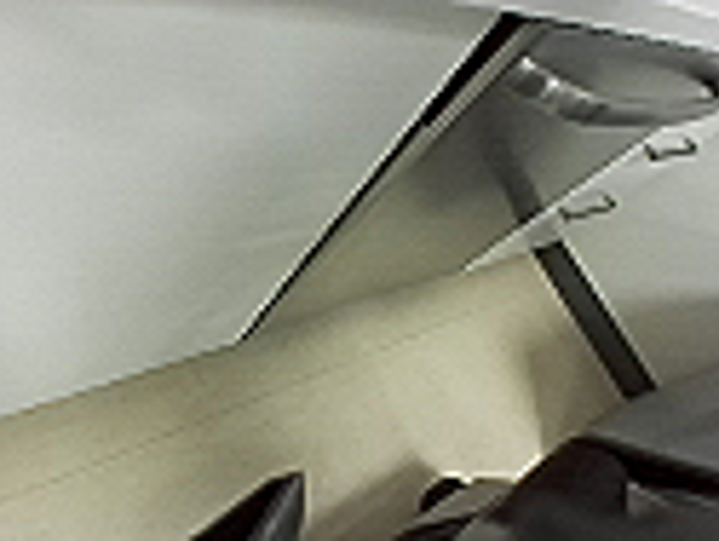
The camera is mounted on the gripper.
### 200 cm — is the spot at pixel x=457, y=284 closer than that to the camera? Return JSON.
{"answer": true}

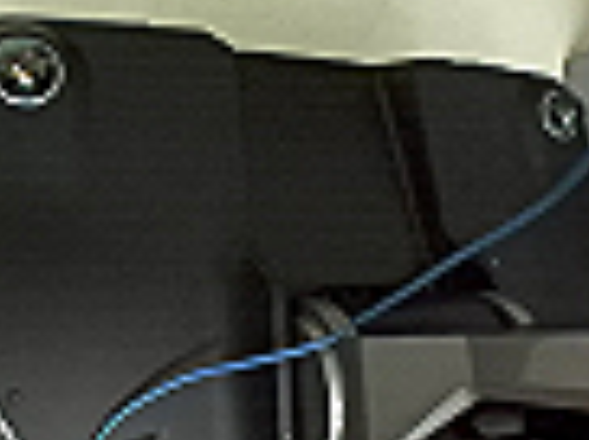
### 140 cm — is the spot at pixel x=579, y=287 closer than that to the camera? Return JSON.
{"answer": true}

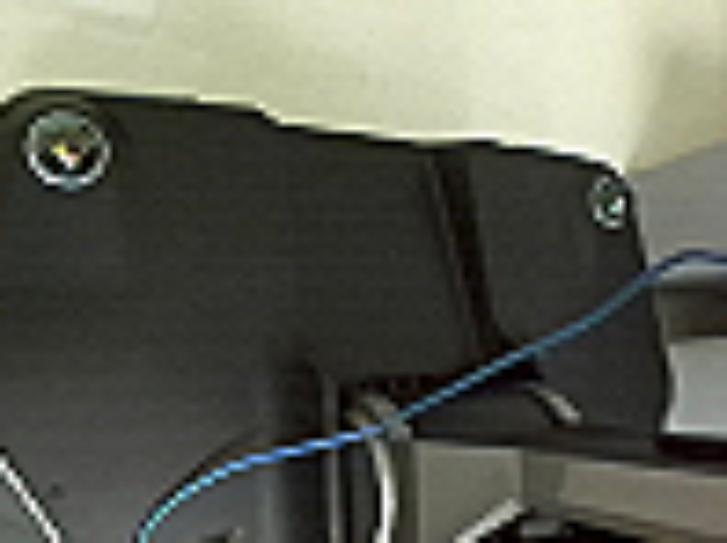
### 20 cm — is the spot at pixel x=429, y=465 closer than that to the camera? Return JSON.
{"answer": false}

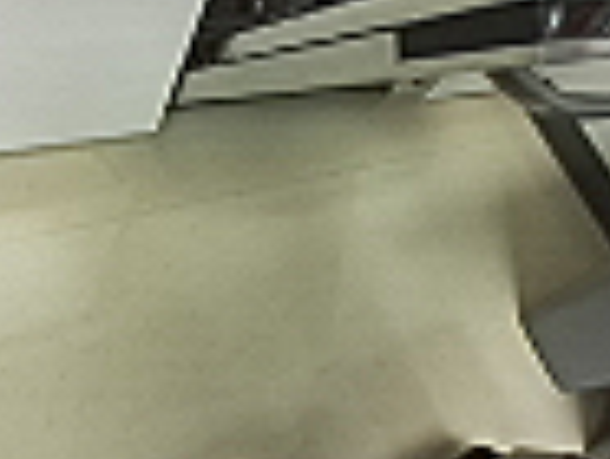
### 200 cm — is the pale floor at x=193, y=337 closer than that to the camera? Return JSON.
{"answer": true}

